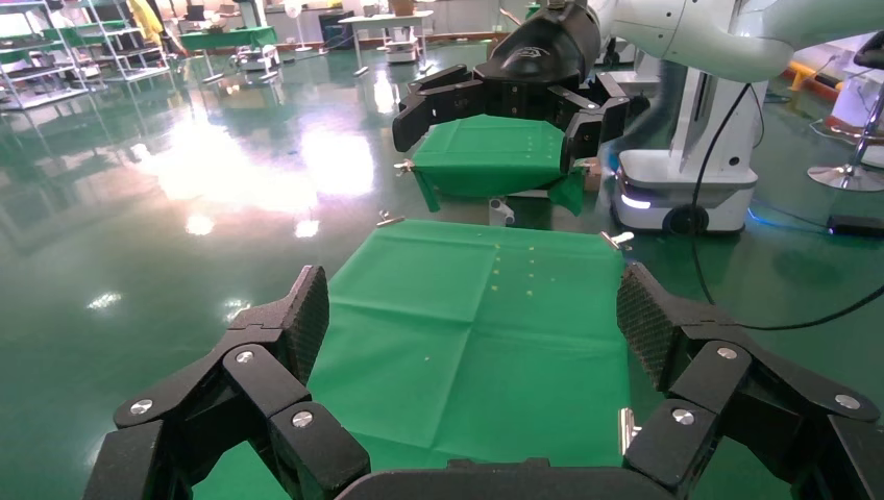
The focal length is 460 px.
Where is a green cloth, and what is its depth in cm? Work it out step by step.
Location: (255, 36)
Endpoints: (183, 44), (275, 35)
Size in pixels = √((275 - 183)² + (44 - 35)²) = 92 px
True size ≈ 119.6 cm
Depth = focal length · true size / size in pixels = 460 · 119.6 / 92 = 598.0 cm
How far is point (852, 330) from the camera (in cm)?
161.2
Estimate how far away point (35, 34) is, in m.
5.415
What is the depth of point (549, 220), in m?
2.375
